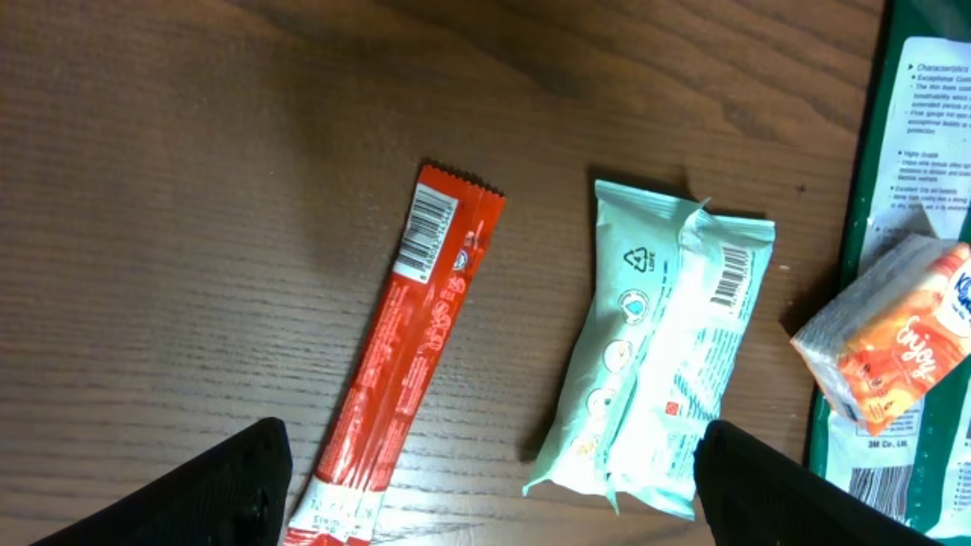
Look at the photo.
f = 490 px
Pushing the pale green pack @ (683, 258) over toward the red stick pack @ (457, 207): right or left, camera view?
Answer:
left
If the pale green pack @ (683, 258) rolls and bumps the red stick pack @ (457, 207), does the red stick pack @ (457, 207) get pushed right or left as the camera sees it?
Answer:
left
